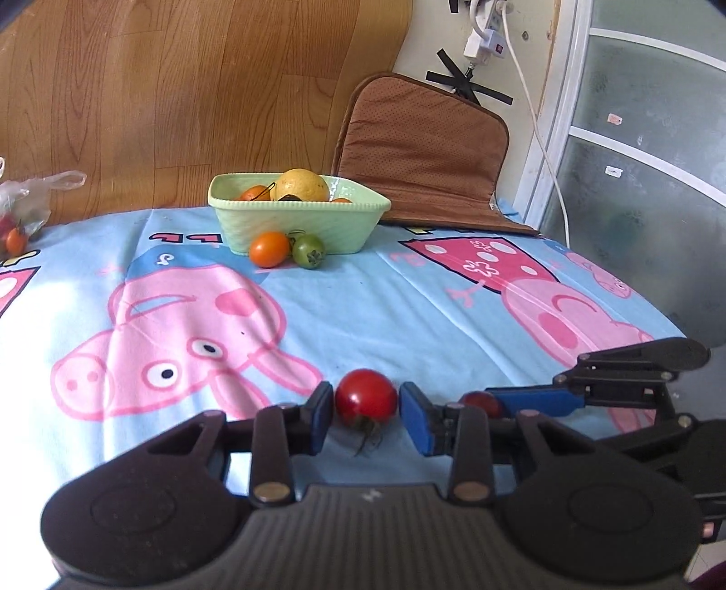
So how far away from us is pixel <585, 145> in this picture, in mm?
558 mm
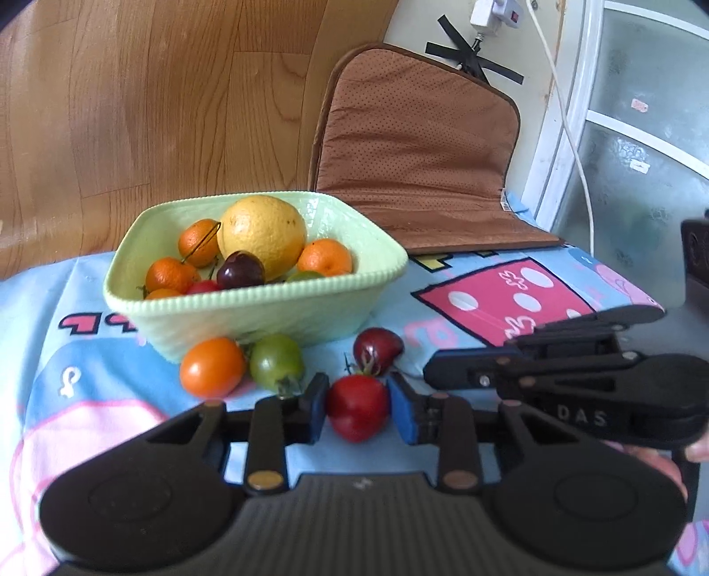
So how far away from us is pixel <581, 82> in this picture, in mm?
415 mm
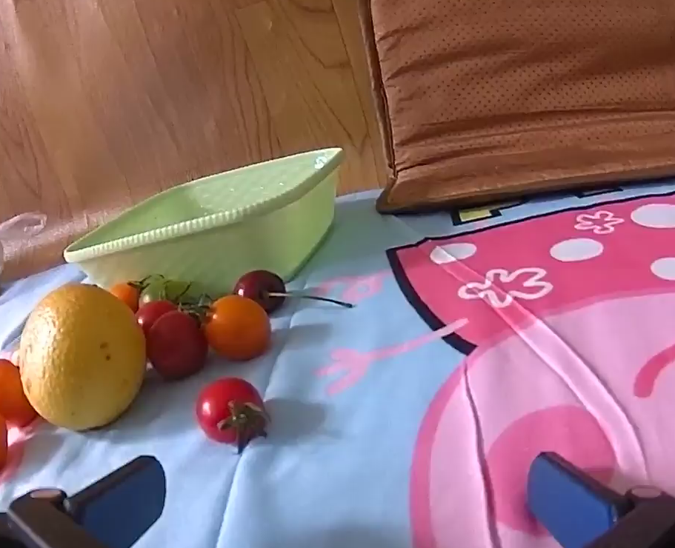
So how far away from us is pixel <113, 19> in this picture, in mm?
476 mm
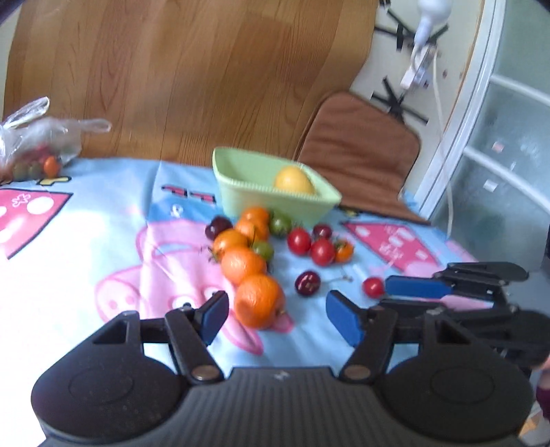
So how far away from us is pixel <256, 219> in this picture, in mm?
268 mm
